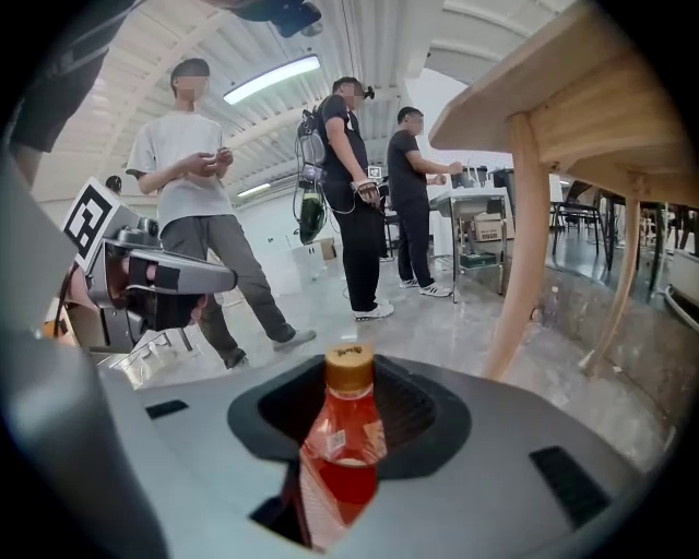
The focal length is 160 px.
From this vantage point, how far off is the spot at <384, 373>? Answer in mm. roughly 82 millimetres
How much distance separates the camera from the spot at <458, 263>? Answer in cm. roughly 102 centimetres
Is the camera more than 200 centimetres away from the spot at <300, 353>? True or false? false
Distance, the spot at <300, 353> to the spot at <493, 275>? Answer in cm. roughly 167 centimetres
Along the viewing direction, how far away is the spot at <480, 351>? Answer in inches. roughly 24 inches
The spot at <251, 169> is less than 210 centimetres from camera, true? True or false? false
